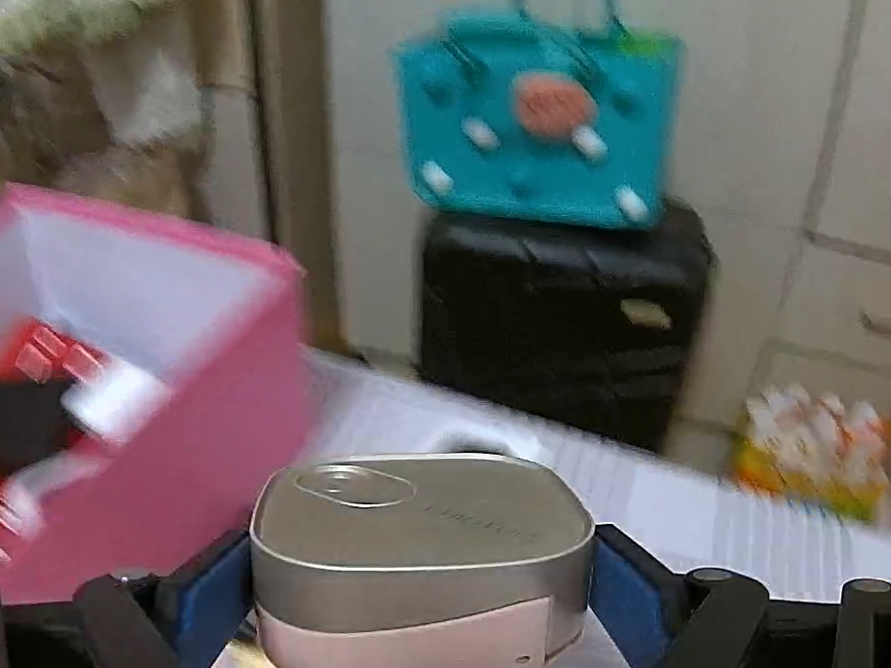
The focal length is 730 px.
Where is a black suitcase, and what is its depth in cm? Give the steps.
Pixel: (564, 328)
Edges: (419, 254), (698, 336)
Size in the image = sqrt((698 - 419)^2 + (336 - 254)^2) = 291 px
Physical size ≈ 35.2 cm
Depth = focal length * physical size / size in the image = 730 * 35.2 / 291 = 88.3 cm
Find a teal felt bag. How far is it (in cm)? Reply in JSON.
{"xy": [539, 114], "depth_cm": 74.0}
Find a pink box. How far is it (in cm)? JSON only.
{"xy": [194, 445], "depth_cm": 27.1}
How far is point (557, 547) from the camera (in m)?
0.118
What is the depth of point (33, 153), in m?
1.451
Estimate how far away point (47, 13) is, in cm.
83.0
